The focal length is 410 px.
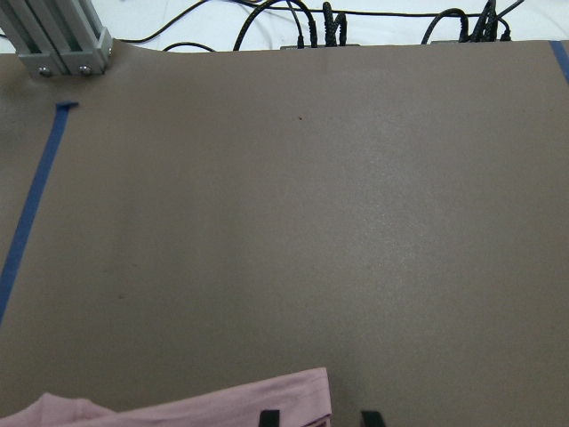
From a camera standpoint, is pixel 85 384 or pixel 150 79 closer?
pixel 85 384

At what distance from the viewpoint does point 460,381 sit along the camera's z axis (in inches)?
8.68

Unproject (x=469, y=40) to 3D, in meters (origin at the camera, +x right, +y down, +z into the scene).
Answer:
(0.196, -0.183, 0.437)

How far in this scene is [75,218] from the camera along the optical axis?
27.6 cm

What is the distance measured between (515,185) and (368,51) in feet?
0.533

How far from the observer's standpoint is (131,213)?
27.7 centimetres

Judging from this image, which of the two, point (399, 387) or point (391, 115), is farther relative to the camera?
point (391, 115)

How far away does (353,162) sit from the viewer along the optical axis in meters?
0.293

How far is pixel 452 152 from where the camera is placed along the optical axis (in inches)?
11.61

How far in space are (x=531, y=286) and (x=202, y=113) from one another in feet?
0.837

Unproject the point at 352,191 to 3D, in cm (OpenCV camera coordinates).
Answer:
(4.6, -1.4, 28.1)

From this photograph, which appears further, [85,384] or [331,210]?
[331,210]

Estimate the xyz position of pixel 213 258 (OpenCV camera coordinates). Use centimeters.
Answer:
(-4.5, 2.9, 25.9)

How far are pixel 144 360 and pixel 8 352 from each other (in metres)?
0.080

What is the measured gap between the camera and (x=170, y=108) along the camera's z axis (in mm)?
323

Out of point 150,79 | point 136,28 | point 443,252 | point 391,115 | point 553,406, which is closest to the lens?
point 553,406

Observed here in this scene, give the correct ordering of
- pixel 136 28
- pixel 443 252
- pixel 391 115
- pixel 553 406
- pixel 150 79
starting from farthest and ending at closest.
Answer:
pixel 136 28, pixel 150 79, pixel 391 115, pixel 443 252, pixel 553 406

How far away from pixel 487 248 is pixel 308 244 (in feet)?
0.369

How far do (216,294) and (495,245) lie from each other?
176 millimetres

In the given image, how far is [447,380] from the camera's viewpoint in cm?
22.1

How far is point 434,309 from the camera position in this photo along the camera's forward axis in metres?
0.240

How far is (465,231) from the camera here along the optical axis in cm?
26.4

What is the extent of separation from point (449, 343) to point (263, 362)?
0.342 feet
